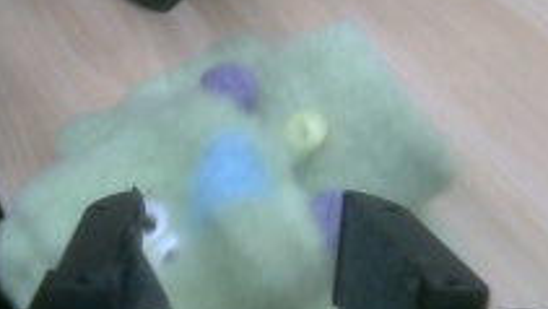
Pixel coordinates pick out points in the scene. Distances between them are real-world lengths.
the spot at 281,115–the spot at 268,271 distance ... 4.2 cm
3D distance between the spot at 42,50 and the spot at 544,141 ... 18.0 cm
the spot at 544,141 camera depth ... 19.3 cm
farther from lens, the spot at 401,22 or the spot at 281,115 ... the spot at 401,22
